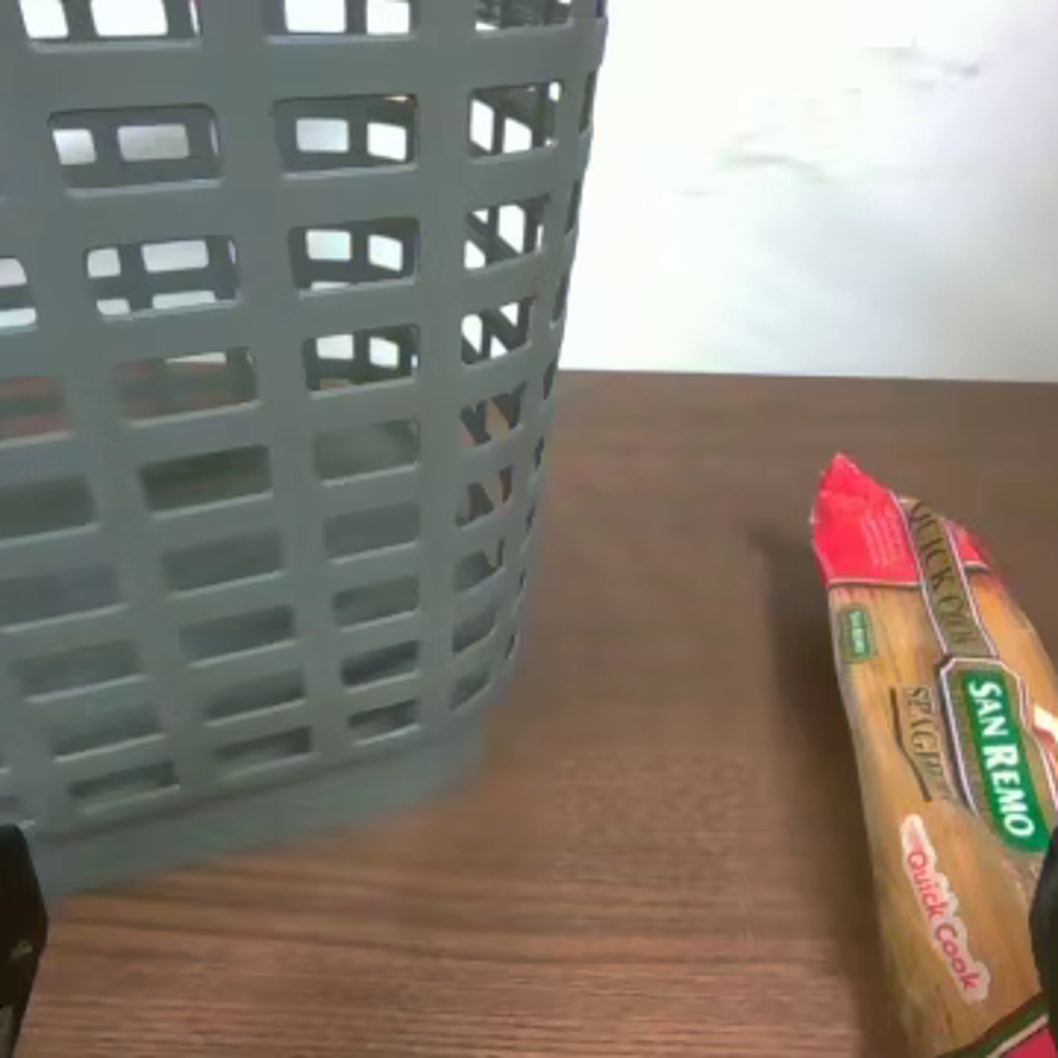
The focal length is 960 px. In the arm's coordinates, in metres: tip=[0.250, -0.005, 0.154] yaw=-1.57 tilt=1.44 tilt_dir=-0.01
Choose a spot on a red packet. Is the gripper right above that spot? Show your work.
Red packet: pixel (968, 747)
Where the gripper would land: below the picture
Error right in the picture ≈ 0.127 m
Error up in the picture ≈ 0.144 m
Picture right, in the arm's axes = (cos(yaw), sin(yaw)) = (cos(-1.57), sin(-1.57)) = (0.001, -1.000)
Picture up, in the arm's axes = (-sin(yaw), cos(yaw)) = (1.000, 0.001)
Move = error right * picture right + error up * picture up = 0.127 * (0.001, -1.000) + 0.144 * (1.000, 0.001) = (0.144, -0.127) m
New position = tip + move = (0.250, -0.005) + (0.144, -0.127) = (0.394, -0.132) m
Length of the move = sqrt(0.144^2 + (-0.127)^2) = 0.192 m
Lined up (within 0.02 m)? 0.192 >= 0.02, so no
